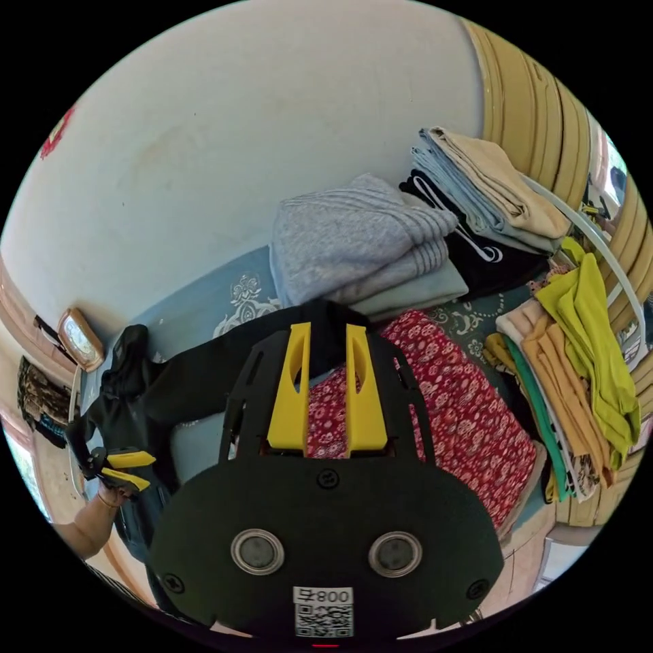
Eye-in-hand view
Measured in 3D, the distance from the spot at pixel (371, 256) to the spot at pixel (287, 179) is 437 millimetres.
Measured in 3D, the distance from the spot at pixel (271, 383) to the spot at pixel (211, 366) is 372 millimetres.
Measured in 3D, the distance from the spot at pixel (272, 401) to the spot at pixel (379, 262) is 210 millimetres.
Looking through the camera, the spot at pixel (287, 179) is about 432 millimetres away.
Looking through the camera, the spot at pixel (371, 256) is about 216 millimetres away.
